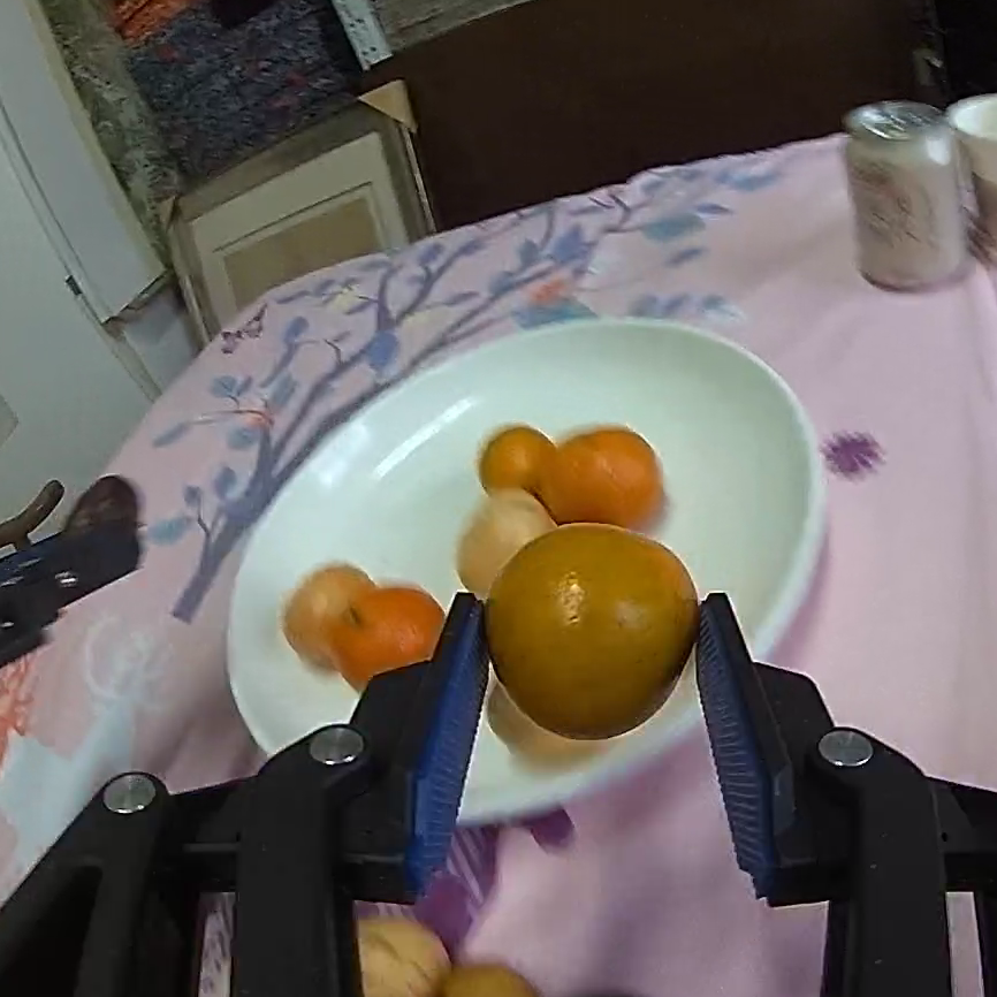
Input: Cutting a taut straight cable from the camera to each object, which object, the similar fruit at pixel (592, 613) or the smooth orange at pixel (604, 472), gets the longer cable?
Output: the smooth orange
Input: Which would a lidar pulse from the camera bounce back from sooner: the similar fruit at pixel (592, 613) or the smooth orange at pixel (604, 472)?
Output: the similar fruit
